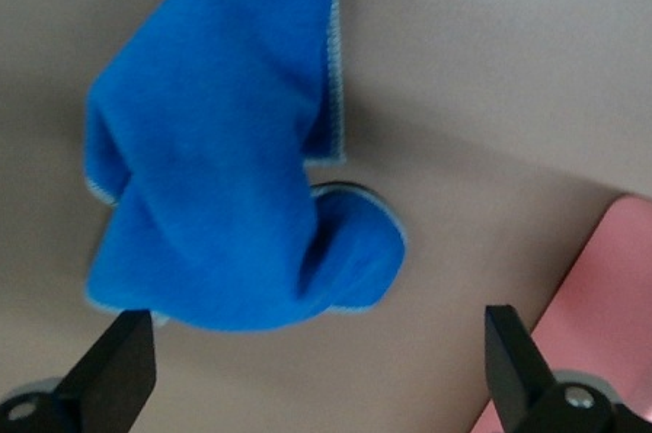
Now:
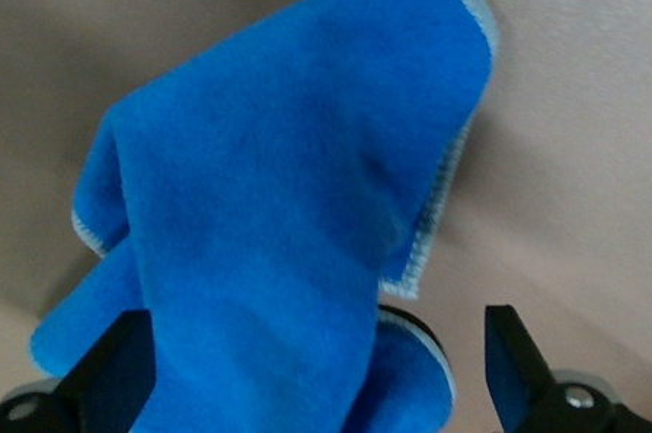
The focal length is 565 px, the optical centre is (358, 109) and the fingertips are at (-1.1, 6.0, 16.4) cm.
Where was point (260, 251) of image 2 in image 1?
[211, 139]
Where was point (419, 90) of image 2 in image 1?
[285, 4]
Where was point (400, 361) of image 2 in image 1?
[346, 208]
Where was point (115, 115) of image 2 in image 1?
[94, 90]
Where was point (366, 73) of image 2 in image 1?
[245, 3]
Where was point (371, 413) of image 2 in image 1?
[329, 241]
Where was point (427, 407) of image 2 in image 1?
[373, 235]
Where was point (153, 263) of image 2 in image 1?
[146, 173]
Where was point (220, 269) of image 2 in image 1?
[191, 163]
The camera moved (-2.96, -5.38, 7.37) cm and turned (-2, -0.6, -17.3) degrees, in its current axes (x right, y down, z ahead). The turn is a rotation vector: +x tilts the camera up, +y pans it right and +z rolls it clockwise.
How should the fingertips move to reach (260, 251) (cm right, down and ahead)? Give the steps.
Same point in image 1: (211, 139)
Lens distortion: small
Corrected for the turn = (211, 139) rotated by (2, 0.6, 17.3) degrees = (218, 75)
Disparity in y = 75 - 251 = -176 px
Pixels from centre = 75 - 109 = -34 px
Depth = (focal length * move down - pixels from centre * move ahead) / disparity = (565 * (-5.38) - (-34) * 7.37) / (-176) = (-3039.7 - (-250.58)) / (-176) = -2789.12 / (-176) = 15.8 cm
Right of the camera = (x - centre x) * depth / focal length = (260 - 358) * 15.8 / 565 = -2.7 cm
Down from the camera = (y - centre y) * depth / focal length = (251 - 109) * 15.8 / 565 = 4.0 cm
Offset = (right, down, depth) - fingertips = (-2.7, 4.0, 15.8) - (-1.1, 6.0, 16.4) = (-1.6, -2.0, -0.6) cm
If I closed now, would that point be between the fingertips? no
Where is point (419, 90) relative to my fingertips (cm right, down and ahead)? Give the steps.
Same point in image 1: (285, 4)
Lens distortion: small
Corrected for the turn = (285, 4) rotated by (2, 0.6, 17.3) degrees = (328, -32)
Disparity in y = -32 - 90 = -122 px
Pixels from centre = -32 - 109 = -141 px
Depth = (focal length * move down - pixels from centre * move ahead) / disparity = (565 * (-5.38) - (-141) * 7.37) / (-122) = (-3039.7 - (-1039.17)) / (-122) = -2000.53 / (-122) = 16.4 cm
Right of the camera = (x - centre x) * depth / focal length = (419 - 358) * 16.4 / 565 = 1.8 cm
Down from the camera = (y - centre y) * depth / focal length = (90 - 109) * 16.4 / 565 = -0.6 cm
Offset = (right, down, depth) - fingertips = (1.8, -0.6, 16.4) - (-1.1, 6.0, 16.4) = (2.9, -6.6, 0.0) cm
If I closed now, would that point be between the fingertips? no
